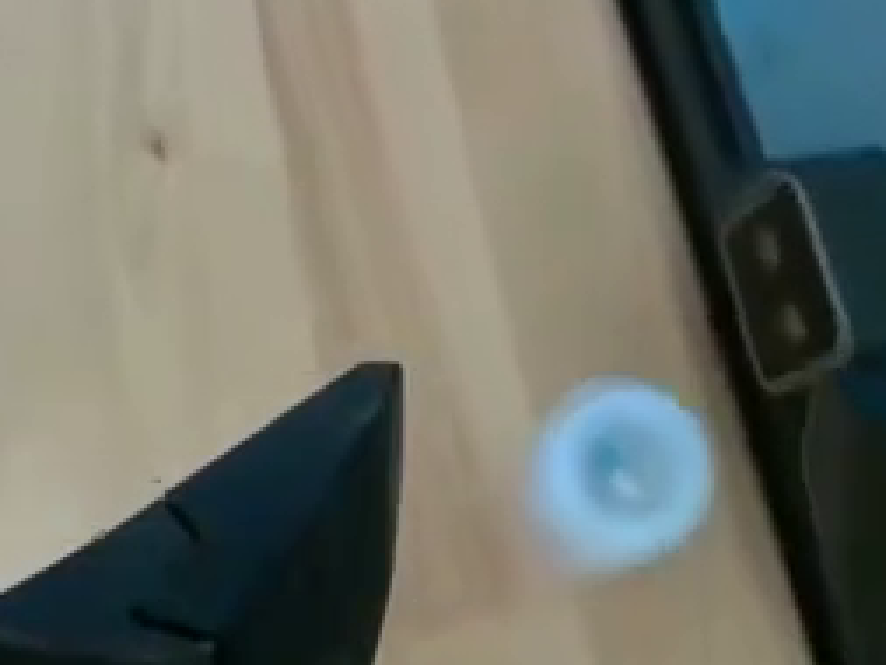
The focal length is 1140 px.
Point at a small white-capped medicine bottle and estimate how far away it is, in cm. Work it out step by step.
Position in the image: (625, 474)
Endpoints: (621, 379), (621, 572)
Span in the image = 572 - 379 = 193 px
Real span ≈ 3.5 cm
Distance from the camera = focal length * real span / span in the image = 1140 * 3.5 / 193 = 20.7 cm
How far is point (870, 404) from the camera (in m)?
0.092
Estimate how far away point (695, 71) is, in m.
0.310
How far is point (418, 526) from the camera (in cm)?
26.0
